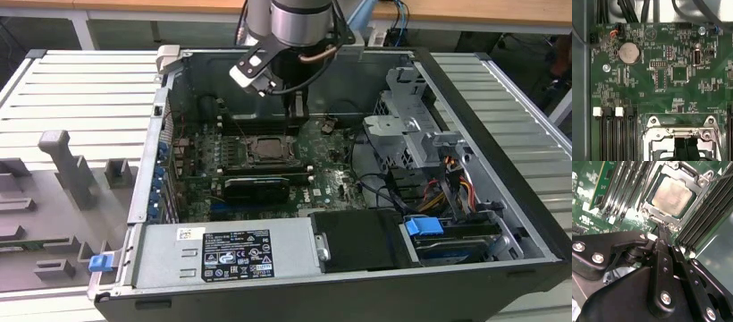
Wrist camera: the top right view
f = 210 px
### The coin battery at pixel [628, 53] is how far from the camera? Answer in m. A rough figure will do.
about 0.20 m

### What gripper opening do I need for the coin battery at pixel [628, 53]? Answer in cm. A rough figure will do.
about 2 cm

